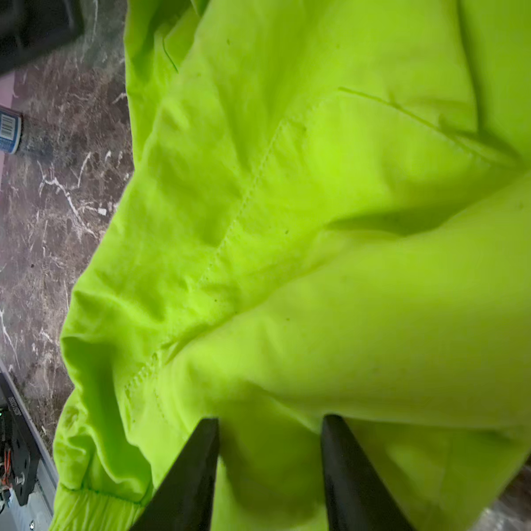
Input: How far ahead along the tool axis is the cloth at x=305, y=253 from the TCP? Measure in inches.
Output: 2.1
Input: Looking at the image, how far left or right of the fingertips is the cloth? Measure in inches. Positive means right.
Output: 0.6
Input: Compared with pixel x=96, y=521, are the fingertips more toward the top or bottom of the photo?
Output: top
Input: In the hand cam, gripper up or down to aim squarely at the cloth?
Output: up
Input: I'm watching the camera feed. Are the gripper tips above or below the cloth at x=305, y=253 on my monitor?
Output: below
